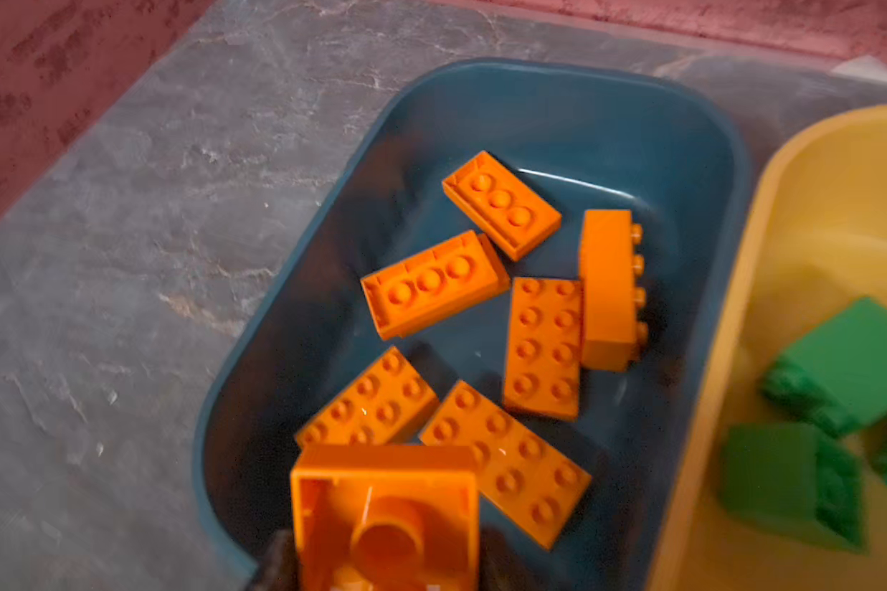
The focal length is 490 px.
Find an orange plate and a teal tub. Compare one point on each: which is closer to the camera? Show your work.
Orange plate: at (386, 485), depth ≈ 7.9 cm
Teal tub: at (558, 120), depth ≈ 25.3 cm
Compare the depths: 7.9 < 25.3
Closer: orange plate
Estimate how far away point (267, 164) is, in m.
0.36
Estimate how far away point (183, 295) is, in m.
0.32
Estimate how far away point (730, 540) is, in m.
0.18
